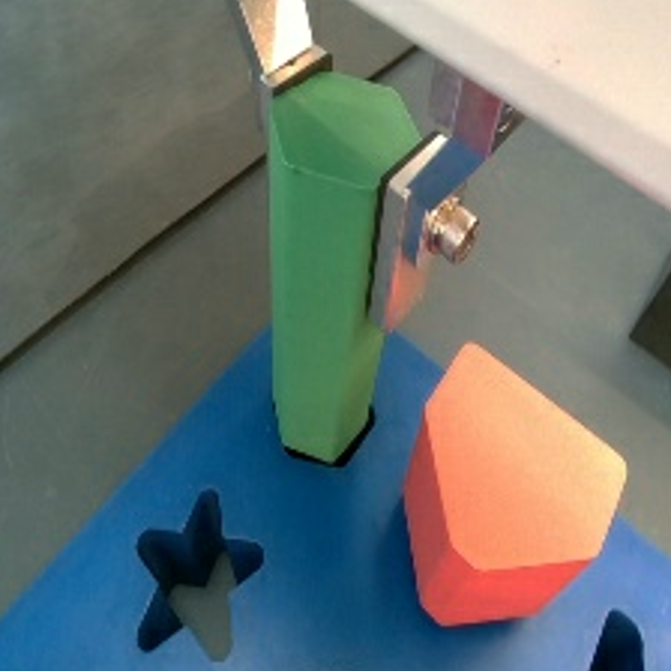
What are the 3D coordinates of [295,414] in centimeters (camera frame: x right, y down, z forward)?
(-1.5, 2.2, 17.2)

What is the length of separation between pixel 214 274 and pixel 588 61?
0.264 m

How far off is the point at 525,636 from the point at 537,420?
0.199 feet

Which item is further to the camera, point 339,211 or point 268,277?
point 268,277

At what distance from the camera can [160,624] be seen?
0.168m

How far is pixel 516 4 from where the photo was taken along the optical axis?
6.3cm

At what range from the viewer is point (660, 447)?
25.8cm

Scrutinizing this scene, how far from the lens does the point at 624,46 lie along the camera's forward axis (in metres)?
0.059

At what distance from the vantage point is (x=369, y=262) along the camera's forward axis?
0.410 ft

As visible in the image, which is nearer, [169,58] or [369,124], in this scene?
[369,124]

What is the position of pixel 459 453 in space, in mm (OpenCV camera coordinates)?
(35, 25, 135)

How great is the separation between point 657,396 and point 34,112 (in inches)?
14.89

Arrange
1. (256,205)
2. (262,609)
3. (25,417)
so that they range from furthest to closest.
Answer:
(256,205)
(25,417)
(262,609)

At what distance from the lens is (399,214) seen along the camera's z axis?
0.360 feet

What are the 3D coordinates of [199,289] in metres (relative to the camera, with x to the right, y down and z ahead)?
(-0.086, -0.022, 0.294)

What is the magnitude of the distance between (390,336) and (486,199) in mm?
174

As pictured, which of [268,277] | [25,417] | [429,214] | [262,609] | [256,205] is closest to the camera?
[429,214]

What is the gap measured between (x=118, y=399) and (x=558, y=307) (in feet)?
0.881

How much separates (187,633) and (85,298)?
194 mm

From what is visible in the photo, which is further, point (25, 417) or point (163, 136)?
point (163, 136)

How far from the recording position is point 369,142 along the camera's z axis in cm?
11.9

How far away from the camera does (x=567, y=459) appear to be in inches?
5.34

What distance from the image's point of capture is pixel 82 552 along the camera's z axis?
164 mm
